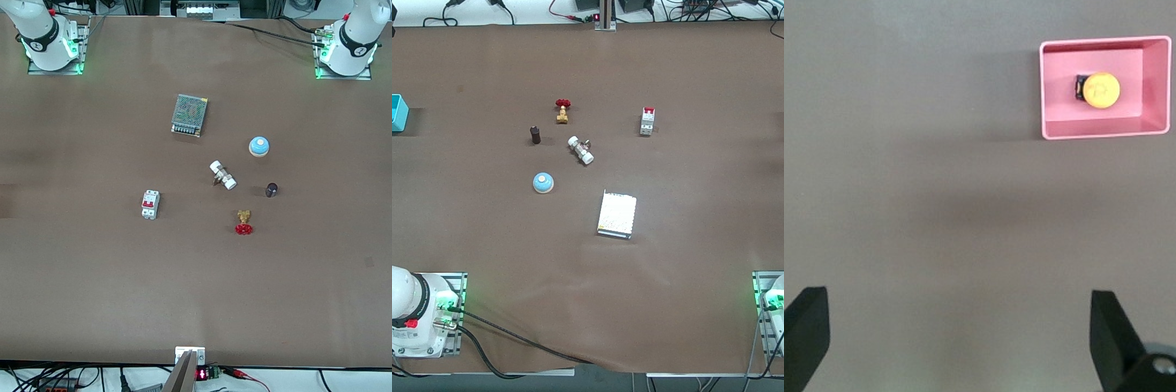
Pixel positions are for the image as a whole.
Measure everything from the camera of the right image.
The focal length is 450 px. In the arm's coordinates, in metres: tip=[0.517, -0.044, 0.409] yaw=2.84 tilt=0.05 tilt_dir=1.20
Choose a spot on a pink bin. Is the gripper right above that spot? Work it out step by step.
Pink bin: pixel (1160, 91)
Going straight down, the gripper lands at: (982, 132)
Gap right in the picture ~ 0.204 m
Gap up in the picture ~ 0.053 m
Picture right, in the arm's axes = (cos(yaw), sin(yaw)) = (cos(2.84), sin(2.84)) = (-0.955, 0.297)
Picture up, in the arm's axes = (-sin(yaw), cos(yaw)) = (-0.297, -0.955)
Move = gap right * picture right + gap up * picture up = 0.204 * (-0.955, 0.297) + 0.053 * (-0.297, -0.955) = (-0.211, 0.010) m
Target = tip + move = (0.517, -0.044) + (-0.211, 0.010) = (0.306, -0.034) m
Distance to move = sqrt((-0.211)**2 + 0.010**2) = 0.211 m
Lined up (within 0.02 m)? 0.211 >= 0.02, so no
